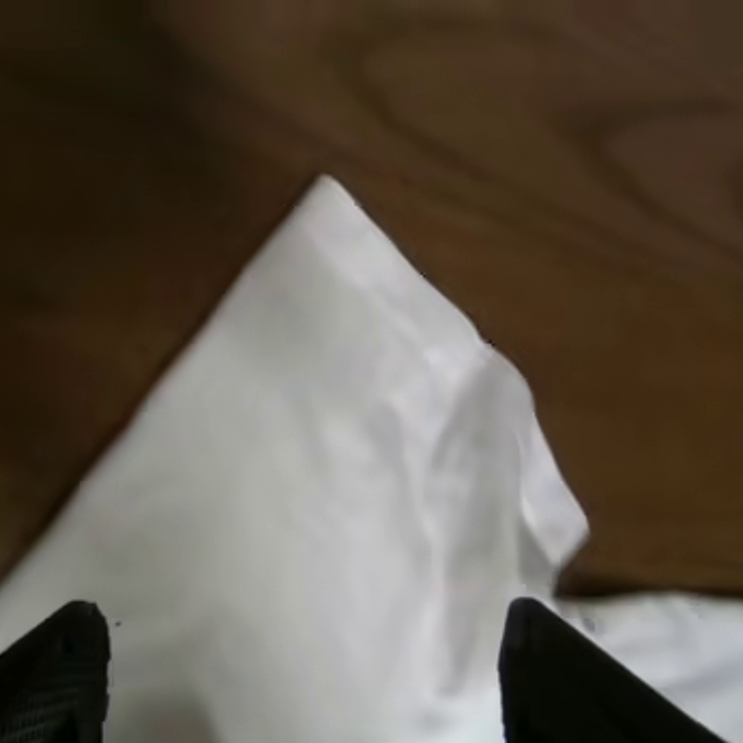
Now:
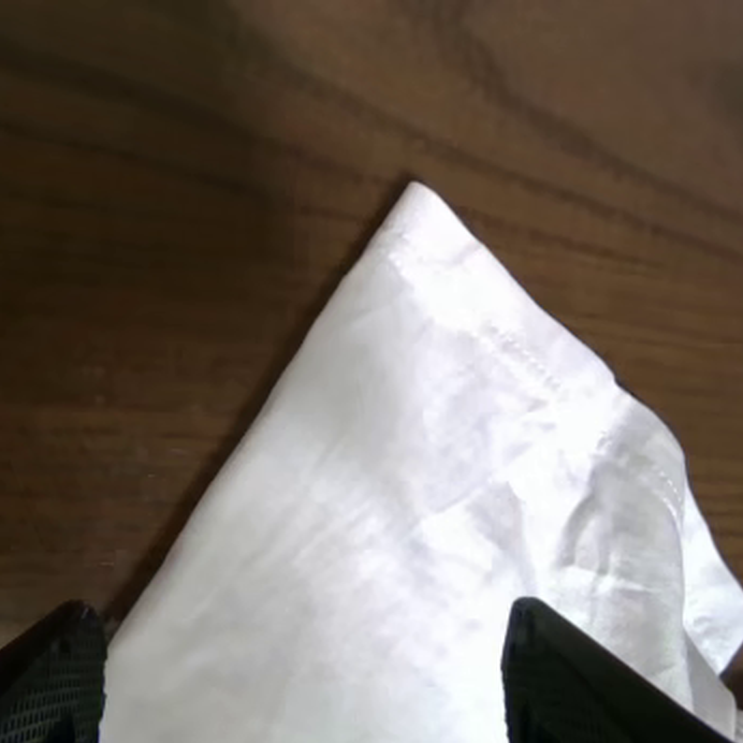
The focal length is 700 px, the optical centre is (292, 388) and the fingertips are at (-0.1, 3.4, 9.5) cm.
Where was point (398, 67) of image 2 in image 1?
[312, 94]
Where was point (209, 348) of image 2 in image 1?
[161, 283]
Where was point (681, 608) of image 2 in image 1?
[520, 506]
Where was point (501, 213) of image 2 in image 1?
[384, 200]
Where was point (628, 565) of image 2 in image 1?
[482, 473]
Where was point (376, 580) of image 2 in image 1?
[285, 466]
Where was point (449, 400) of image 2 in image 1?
[347, 338]
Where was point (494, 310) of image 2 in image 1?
[385, 275]
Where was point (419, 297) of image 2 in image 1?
[326, 260]
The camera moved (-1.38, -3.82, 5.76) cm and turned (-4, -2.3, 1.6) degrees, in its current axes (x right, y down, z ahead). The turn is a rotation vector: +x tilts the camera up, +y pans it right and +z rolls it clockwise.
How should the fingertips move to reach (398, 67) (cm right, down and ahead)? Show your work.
In image 1: (312, 94)
Lens distortion: small
With the camera's turn undone = (312, 94) rotated by (4, 2.3, -1.6) degrees = (332, 33)
Disparity in x = 332 - 398 = -66 px
Pixels from centre = 332 - 292 = 40 px
Depth = (focal length · move right - pixels from centre · move ahead) / disparity = (700 · (-1.38) - 40 · 5.76) / (-66) = (-966 - 230.4) / (-66) = -1196.4 / (-66) = 18.1 cm
Right of the camera = (x - centre x) · depth / focal length = (398 - 292) · 18.1 / 700 = 2.7 cm
Down from the camera = (y - centre y) · depth / focal length = (67 - 388) · 18.1 / 700 = -8.3 cm
Offset = (right, down, depth) - fingertips = (2.7, -8.3, 18.1) - (-0.1, 3.4, 9.5) = (2.8, -11.7, 8.6) cm
Would closing now pinch that exact spot? no
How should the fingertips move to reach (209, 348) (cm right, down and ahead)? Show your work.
In image 1: (161, 283)
Lens distortion: small
With the camera's turn undone = (161, 283) rotated by (4, 2.3, -1.6) degrees = (185, 237)
Disparity in y = 237 - 348 = -111 px
Pixels from centre = 237 - 388 = -151 px
Depth = (focal length · move down - pixels from centre · move ahead) / disparity = (700 · (-3.82) - (-151) · 5.76) / (-111) = (-2674 - (-869.76)) / (-111) = -1804.24 / (-111) = 16.3 cm
Right of the camera = (x - centre x) · depth / focal length = (209 - 292) · 16.3 / 700 = -1.9 cm
Down from the camera = (y - centre y) · depth / focal length = (348 - 388) · 16.3 / 700 = -0.9 cm
Offset = (right, down, depth) - fingertips = (-1.9, -0.9, 16.3) - (-0.1, 3.4, 9.5) = (-1.8, -4.3, 6.8) cm
Would closing now pinch that exact spot? no
